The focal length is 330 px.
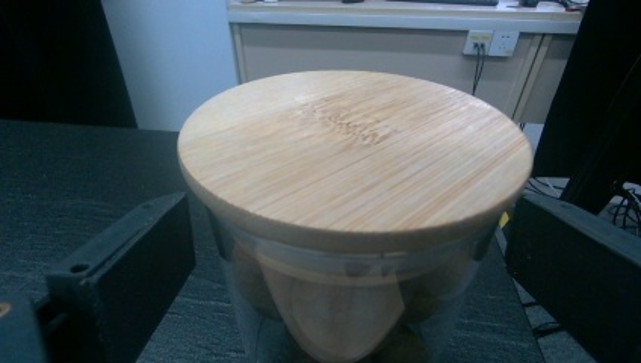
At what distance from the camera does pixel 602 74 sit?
105.1 cm

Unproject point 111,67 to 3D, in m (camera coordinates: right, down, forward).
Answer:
(-0.787, -0.429, 1.229)

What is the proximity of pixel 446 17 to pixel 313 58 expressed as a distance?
540mm

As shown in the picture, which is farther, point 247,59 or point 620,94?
point 247,59

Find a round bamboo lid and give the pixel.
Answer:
[356, 147]

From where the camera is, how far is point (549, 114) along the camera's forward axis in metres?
1.169

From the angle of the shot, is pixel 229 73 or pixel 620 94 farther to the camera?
pixel 229 73

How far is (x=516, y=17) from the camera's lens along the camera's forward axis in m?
1.189

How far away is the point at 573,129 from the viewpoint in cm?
116.8

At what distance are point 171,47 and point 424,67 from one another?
3.667 feet

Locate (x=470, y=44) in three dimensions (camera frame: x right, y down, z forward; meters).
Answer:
(0.579, -0.524, 1.253)

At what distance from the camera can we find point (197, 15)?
138.4 centimetres

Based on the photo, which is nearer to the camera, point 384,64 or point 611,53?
point 611,53

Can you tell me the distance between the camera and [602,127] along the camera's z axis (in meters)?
1.058

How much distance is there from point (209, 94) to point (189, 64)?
15.7cm

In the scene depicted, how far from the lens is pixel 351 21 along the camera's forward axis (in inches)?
50.53

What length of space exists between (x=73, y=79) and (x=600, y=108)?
1.904m

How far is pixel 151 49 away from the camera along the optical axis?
4.934 ft
